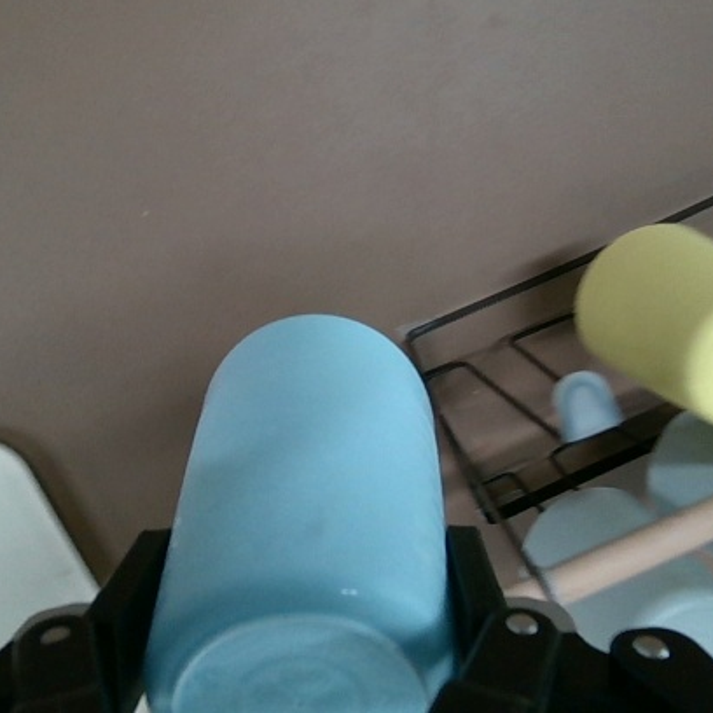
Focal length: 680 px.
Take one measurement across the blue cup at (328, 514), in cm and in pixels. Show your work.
True size ≈ 5.5 cm
Edges: (177, 514), (443, 514)
Size in pixels = 443 - 177 = 266 px
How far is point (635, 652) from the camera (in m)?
0.103
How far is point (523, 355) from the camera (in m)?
0.407
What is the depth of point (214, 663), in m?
0.108
